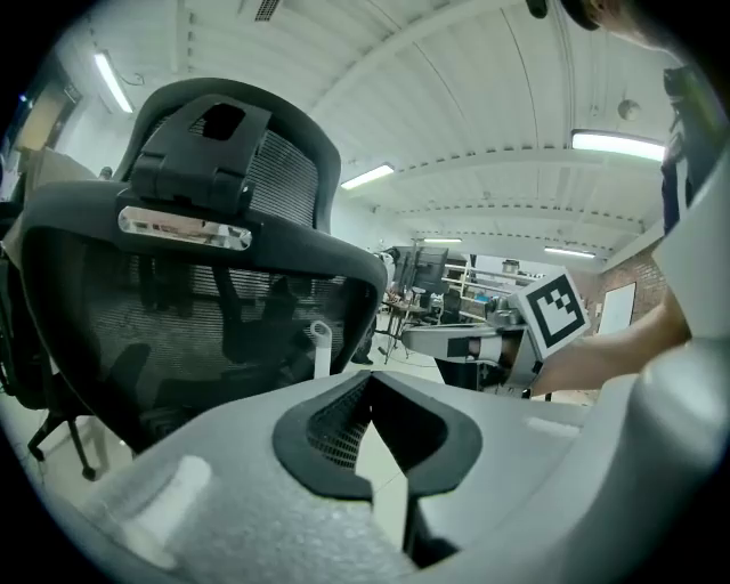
### 3.4 m: is the spot at (x=408, y=159) farther than that from the camera? Write 1 for yes and 0 for no.
0

### What's the camera's distance to the spot at (x=491, y=230)? Round it.
Approx. 3.7 m

### Estimate how far the spot at (x=408, y=159) lies from the spot at (x=491, y=230) in the physical scene. Round it.
Approx. 3.0 m

### Which lies at a shorter distance from the camera: the spot at (x=311, y=154) or the spot at (x=524, y=261)?
The spot at (x=311, y=154)

### What's the depth to the spot at (x=387, y=169)? Round it.
Approx. 2.0 m

### how far the spot at (x=469, y=335) from the spot at (x=387, y=169)
Round it.
Approx. 2.5 m

### Seen from the camera, which is farther off, the spot at (x=469, y=335) or the spot at (x=470, y=183)?
The spot at (x=470, y=183)

